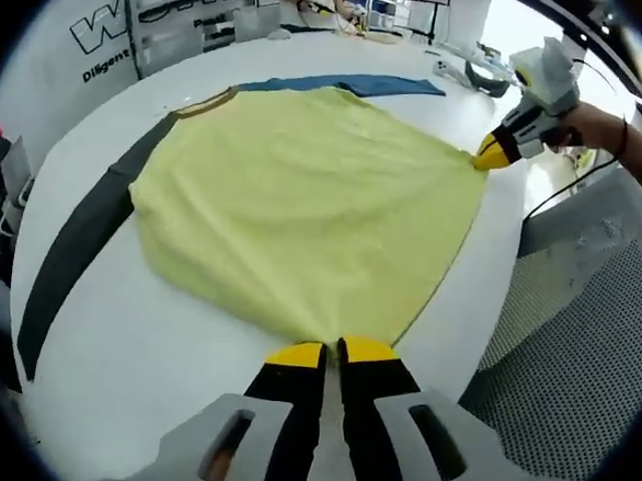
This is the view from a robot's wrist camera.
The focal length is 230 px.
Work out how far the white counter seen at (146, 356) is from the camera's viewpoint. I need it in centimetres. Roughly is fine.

The white counter seen at (146, 356) is at a depth of 11 centimetres.

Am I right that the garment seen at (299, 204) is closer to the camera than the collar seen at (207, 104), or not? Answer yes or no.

Yes

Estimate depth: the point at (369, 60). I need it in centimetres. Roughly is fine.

Along the camera's viewing axis, the point at (369, 60) is 50 centimetres out.

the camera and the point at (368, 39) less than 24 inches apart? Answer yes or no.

No

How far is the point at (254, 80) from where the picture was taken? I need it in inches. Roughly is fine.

The point at (254, 80) has a depth from the camera of 14 inches.

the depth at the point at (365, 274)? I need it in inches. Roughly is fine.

The range from the camera to the point at (365, 274) is 6 inches.

